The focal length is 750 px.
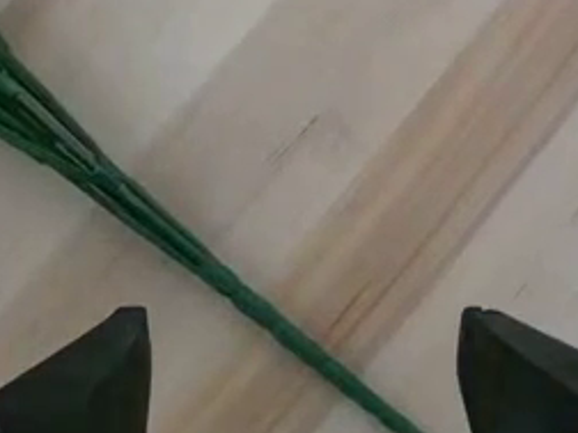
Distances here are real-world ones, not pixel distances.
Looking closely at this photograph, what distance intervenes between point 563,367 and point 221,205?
0.357ft

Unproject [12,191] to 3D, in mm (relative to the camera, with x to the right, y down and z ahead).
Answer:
(-65, -6, 170)

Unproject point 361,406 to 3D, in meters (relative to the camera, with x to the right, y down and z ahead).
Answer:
(0.018, 0.048, 0.190)

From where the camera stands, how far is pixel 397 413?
19.2cm

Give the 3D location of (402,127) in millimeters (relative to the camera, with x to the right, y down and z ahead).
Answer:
(28, -23, 190)

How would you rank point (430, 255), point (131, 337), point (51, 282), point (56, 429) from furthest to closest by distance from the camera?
1. point (430, 255)
2. point (51, 282)
3. point (131, 337)
4. point (56, 429)

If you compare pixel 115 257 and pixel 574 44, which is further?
pixel 574 44

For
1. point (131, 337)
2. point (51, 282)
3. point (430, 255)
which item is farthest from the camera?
point (430, 255)

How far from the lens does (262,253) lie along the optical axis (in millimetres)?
184

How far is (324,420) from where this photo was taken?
18.9 cm

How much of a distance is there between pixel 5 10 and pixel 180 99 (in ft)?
0.15

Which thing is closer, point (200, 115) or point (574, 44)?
point (200, 115)

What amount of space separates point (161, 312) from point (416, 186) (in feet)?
0.23

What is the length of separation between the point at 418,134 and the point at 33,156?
0.311ft

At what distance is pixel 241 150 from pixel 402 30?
0.05 metres

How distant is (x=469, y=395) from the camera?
105 mm

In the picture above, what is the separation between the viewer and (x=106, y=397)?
79mm

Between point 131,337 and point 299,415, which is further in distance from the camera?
point 299,415

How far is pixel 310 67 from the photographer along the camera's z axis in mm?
185

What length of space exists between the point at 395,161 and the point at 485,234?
3.1 centimetres

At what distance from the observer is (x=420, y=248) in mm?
193

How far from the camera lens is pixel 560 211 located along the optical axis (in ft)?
0.66

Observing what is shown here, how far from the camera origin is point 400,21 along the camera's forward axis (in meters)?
0.19
